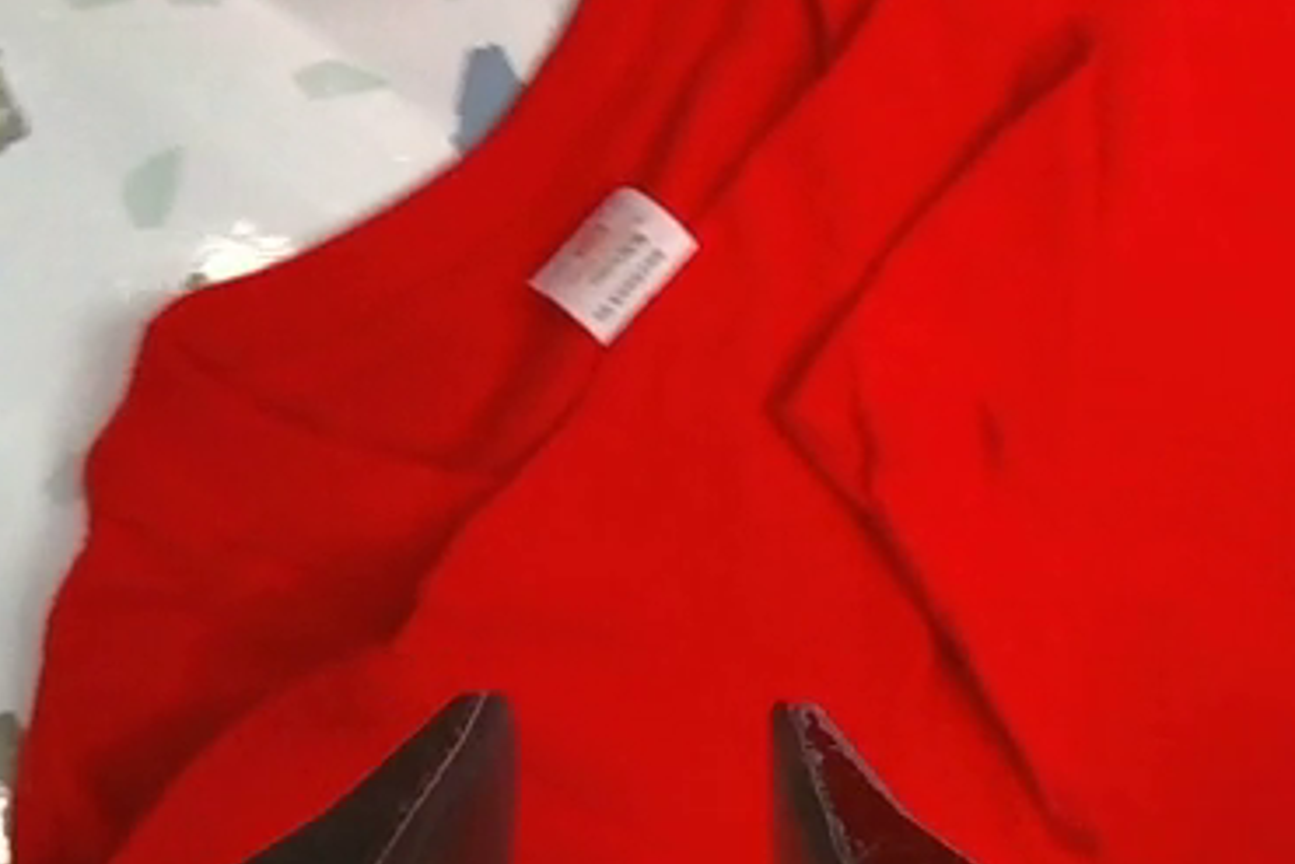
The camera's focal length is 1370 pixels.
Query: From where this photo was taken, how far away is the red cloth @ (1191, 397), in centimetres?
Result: 33 cm
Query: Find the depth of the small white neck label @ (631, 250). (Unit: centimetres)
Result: 24 cm
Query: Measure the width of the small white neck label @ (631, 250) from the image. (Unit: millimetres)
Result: 18 mm
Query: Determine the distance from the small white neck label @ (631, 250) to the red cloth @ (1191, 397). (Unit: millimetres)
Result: 162 mm
